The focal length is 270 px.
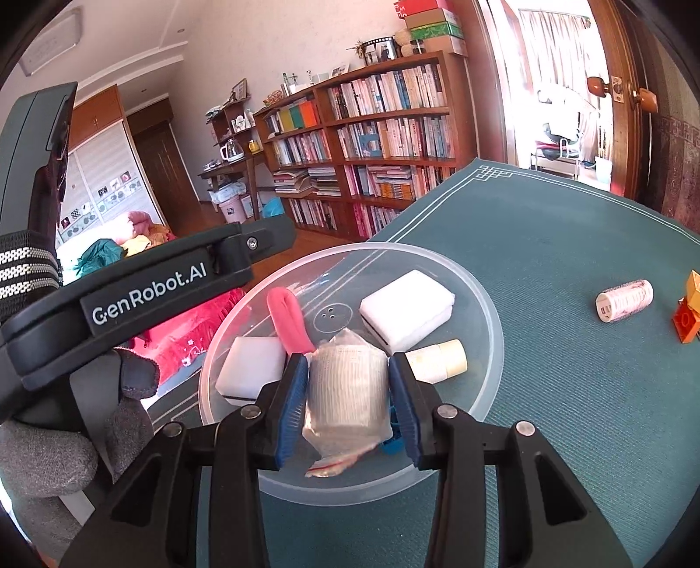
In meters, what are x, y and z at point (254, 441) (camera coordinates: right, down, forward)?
(-0.027, 0.044, 0.067)

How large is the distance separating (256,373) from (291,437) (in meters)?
0.108

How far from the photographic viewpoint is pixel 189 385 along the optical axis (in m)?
0.218

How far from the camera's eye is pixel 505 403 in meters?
0.139

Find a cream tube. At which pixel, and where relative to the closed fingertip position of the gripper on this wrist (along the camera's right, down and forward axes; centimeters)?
[438,361], offset (5.7, 0.6, 2.7)

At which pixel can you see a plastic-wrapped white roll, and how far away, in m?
(346, 385), 0.098 m

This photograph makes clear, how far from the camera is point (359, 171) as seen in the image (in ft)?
4.853

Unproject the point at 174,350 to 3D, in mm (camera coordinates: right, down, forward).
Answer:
(-770, 264, 1021)

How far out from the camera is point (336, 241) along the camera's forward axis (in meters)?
1.908

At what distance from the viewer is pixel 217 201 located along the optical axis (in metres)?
2.624

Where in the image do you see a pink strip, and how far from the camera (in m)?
[289, 323], 0.205 m

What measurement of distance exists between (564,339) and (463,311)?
0.297 ft

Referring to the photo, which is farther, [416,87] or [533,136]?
[533,136]

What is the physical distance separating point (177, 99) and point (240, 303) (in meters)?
5.035

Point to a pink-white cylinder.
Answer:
(624,300)

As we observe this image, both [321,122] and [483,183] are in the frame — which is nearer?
[483,183]

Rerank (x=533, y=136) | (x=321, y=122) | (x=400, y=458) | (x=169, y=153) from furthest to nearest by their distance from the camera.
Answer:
(x=169, y=153) → (x=533, y=136) → (x=321, y=122) → (x=400, y=458)

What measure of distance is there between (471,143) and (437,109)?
0.240 m

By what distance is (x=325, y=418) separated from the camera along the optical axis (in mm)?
92

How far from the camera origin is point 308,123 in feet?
4.988

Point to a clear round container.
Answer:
(489, 306)

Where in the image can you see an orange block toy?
(688, 313)

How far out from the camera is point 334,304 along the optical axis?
25.2 centimetres
